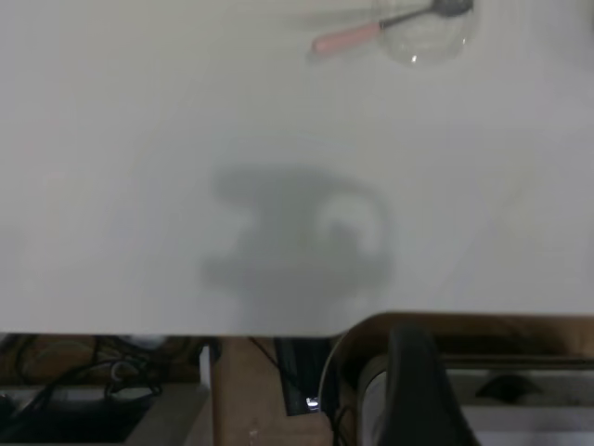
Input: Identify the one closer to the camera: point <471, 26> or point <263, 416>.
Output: Point <471, 26>
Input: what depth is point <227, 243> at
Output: 20.1 inches
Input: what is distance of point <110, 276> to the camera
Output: 20.3 inches
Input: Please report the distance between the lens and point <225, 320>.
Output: 20.3 inches
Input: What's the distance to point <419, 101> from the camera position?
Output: 19.5 inches
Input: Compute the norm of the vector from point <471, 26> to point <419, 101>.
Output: 3.0 inches
